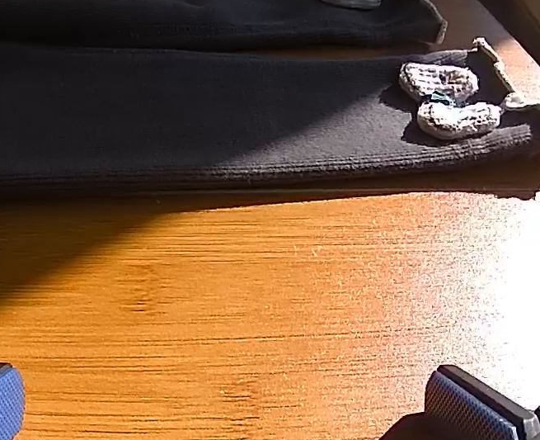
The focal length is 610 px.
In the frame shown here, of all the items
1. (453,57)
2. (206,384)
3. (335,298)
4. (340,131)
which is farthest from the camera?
(453,57)

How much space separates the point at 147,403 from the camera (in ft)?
0.476

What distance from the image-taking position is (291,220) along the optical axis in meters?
0.201

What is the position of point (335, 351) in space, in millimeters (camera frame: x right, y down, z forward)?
(18, 35, 161)

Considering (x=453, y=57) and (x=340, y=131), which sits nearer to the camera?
(x=340, y=131)

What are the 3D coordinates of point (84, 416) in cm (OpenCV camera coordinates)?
(-4.6, 4.9, 14.1)

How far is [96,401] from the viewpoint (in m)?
0.144

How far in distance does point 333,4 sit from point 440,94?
0.106m

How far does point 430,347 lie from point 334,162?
7.8 centimetres

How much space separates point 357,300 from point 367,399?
34mm

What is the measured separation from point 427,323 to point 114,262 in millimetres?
95

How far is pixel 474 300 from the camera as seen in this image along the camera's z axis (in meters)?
0.177

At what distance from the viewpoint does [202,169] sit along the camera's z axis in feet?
0.678

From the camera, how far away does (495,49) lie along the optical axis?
323mm

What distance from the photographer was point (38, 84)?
24.7cm

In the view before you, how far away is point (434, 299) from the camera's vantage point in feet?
0.579

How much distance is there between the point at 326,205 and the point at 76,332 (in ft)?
0.307

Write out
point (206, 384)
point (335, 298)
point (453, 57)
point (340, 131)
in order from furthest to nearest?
1. point (453, 57)
2. point (340, 131)
3. point (335, 298)
4. point (206, 384)

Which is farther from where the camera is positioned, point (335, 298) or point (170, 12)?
point (170, 12)

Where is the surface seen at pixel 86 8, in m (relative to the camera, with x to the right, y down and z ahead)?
(-0.089, -0.104, 0.277)

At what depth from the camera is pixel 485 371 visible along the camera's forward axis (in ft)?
0.515

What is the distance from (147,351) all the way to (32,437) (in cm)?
3.9
